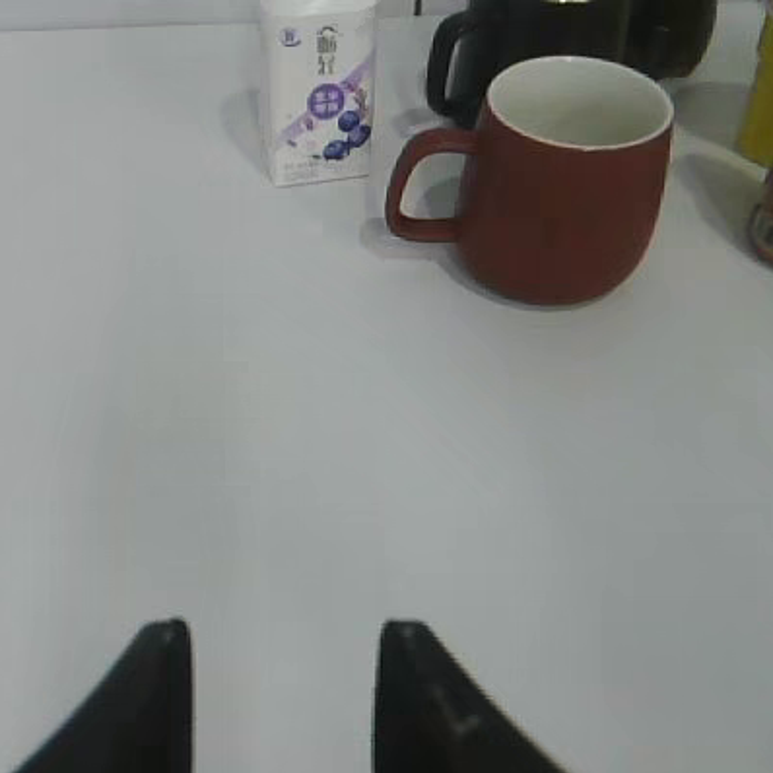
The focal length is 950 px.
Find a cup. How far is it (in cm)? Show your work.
Pixel: (538, 154)
Opposite edges: (408, 142), (659, 204)
Apparent size = sqrt((659 - 408)**2 + (204 - 142)**2) = 259 px
Actual size ~ 10.9 cm
Depth = focal length * actual size / apparent size = 950 * 10.9 / 259 = 40.0 cm
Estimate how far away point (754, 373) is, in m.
0.41
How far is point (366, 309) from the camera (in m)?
0.44
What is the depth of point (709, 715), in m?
0.30
